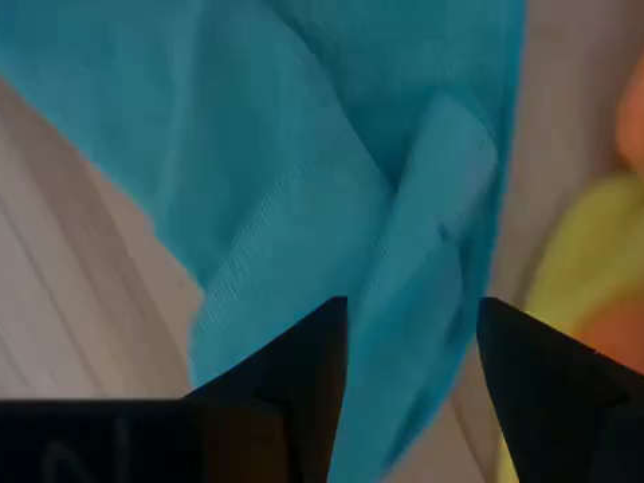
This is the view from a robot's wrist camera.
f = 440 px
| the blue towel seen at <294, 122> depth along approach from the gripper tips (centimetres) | 7.4 |
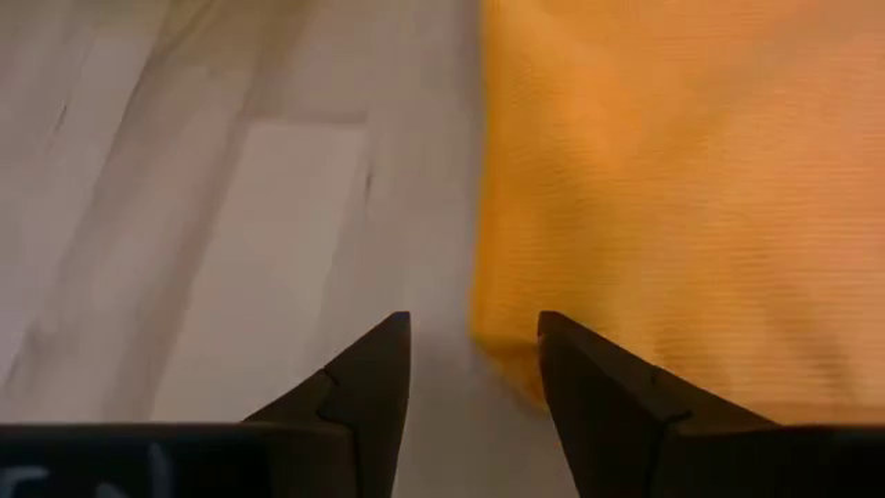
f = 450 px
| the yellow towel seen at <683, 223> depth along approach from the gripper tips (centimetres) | 1.2 |
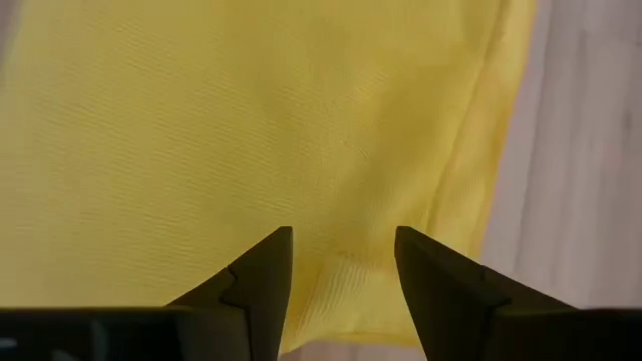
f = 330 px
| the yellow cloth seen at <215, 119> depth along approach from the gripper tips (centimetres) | 4.3 |
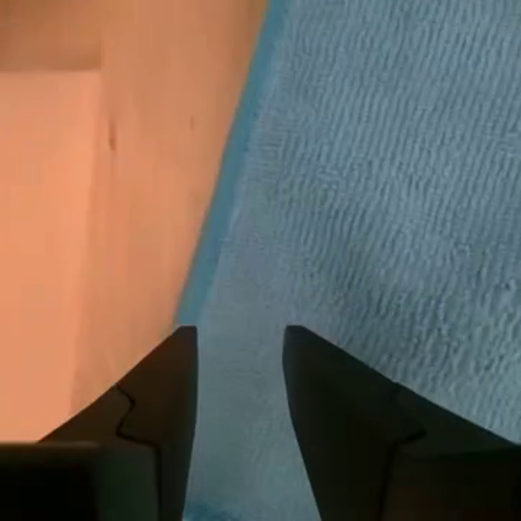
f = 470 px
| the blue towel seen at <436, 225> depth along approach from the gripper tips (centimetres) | 1.5 |
